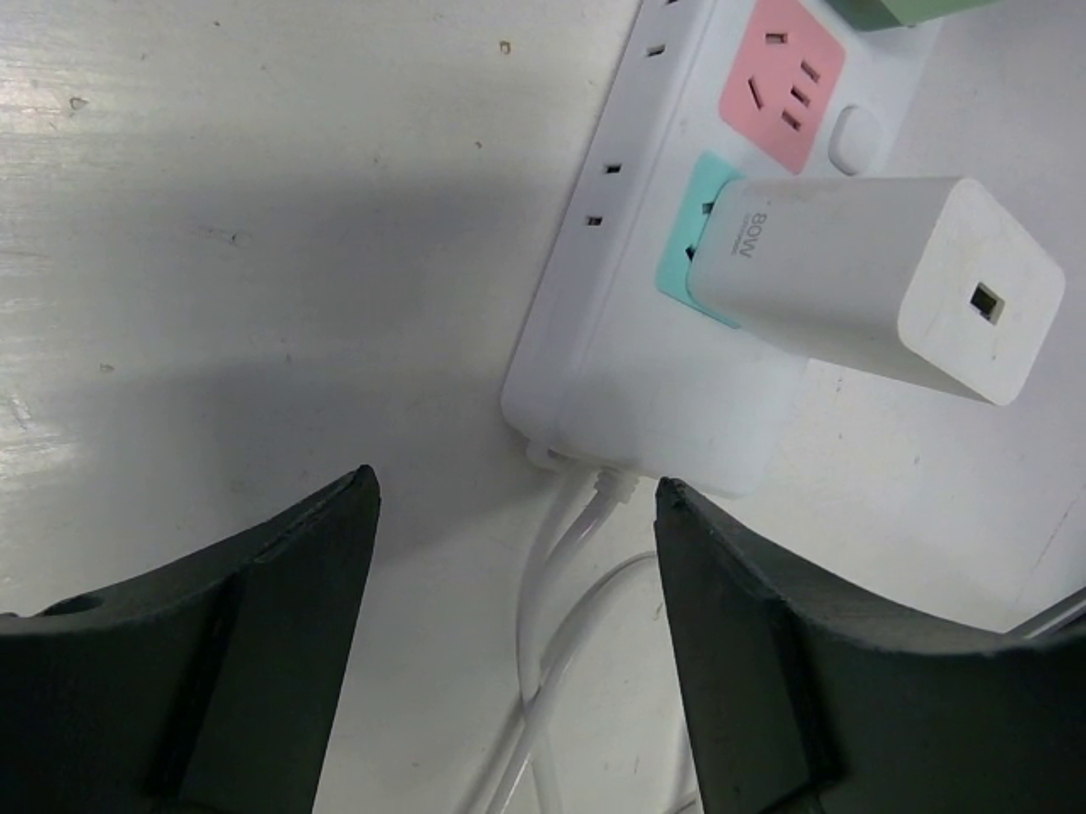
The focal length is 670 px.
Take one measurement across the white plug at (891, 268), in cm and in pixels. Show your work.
Real size ≈ 7.5 cm
Edges: (709, 223), (1056, 310)
Size in the image = √((1056 - 709)² + (310 - 223)²) = 358 px
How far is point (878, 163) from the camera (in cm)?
18.3
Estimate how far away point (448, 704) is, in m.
0.194
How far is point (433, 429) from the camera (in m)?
0.169
